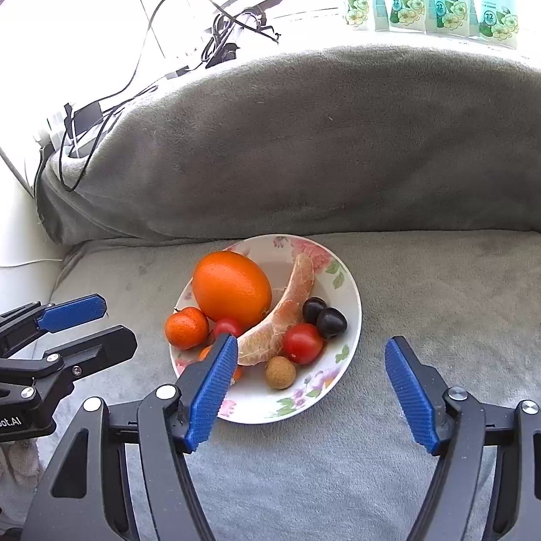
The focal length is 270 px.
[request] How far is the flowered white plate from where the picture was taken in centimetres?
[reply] 19.5 centimetres.
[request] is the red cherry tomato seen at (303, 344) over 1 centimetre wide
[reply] Yes.
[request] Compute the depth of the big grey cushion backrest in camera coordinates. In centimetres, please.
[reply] 18.7 centimetres.
